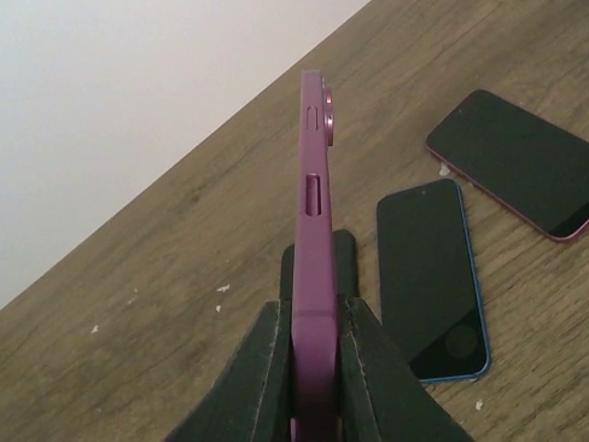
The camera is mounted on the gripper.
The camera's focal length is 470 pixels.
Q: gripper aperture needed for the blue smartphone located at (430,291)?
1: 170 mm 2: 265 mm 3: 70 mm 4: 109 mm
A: 3: 70 mm
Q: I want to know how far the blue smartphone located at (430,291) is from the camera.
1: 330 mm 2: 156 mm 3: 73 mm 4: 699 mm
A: 1: 330 mm
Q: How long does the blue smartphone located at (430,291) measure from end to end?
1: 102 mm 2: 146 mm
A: 2: 146 mm
